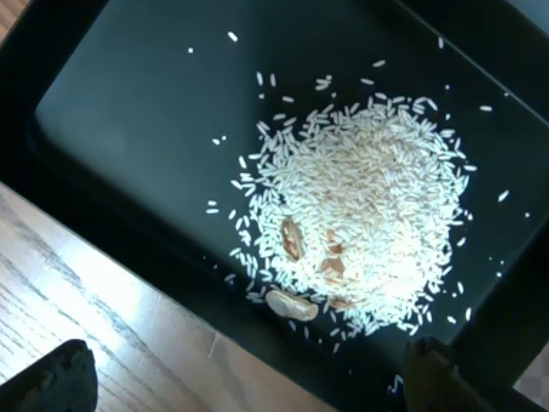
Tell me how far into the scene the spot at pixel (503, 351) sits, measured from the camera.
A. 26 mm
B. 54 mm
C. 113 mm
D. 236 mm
D
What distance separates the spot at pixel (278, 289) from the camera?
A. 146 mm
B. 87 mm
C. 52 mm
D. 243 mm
D
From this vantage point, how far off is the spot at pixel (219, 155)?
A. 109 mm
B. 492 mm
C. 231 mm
C
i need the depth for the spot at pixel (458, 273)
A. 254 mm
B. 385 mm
A
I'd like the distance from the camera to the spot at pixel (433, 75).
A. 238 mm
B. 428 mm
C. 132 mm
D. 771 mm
A
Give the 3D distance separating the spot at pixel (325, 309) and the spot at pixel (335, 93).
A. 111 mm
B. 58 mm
A
